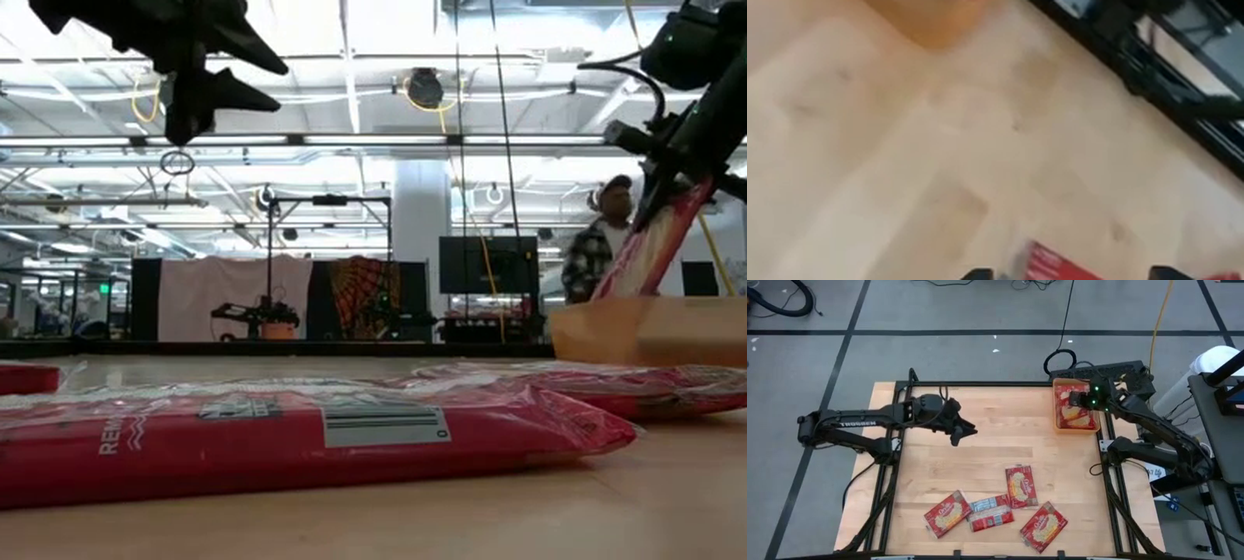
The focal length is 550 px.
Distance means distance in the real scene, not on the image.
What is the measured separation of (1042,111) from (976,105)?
0.075 meters

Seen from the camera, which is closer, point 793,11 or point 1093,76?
point 793,11

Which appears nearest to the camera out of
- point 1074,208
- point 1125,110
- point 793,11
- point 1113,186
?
point 793,11

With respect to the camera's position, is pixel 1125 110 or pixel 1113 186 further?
pixel 1125 110

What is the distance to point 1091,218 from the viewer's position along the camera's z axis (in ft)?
1.558

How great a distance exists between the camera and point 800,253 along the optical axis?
32.4 cm

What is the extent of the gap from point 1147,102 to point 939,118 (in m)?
0.292

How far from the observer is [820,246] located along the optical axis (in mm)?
333

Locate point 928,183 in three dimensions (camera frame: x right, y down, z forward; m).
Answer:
(-0.049, 0.032, 0.404)

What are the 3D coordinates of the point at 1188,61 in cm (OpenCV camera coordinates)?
(26.9, -10.8, 75.6)

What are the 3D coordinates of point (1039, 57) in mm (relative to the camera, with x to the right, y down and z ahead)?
(46, -83, 570)

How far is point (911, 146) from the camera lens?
1.366 feet

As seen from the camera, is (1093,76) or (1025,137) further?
(1093,76)

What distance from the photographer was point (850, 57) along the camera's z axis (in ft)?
1.425

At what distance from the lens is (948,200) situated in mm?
404

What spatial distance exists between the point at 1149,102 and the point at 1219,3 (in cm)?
38.6

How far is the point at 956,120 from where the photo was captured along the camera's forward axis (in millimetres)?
457

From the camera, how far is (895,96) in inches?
17.19

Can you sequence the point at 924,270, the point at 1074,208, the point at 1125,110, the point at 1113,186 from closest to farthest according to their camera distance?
the point at 924,270 < the point at 1074,208 < the point at 1113,186 < the point at 1125,110

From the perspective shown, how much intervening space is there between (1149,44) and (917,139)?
0.364 metres

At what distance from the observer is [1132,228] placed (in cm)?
49.5

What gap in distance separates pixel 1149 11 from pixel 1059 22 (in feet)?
0.322

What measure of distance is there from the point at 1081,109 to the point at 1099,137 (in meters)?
0.035
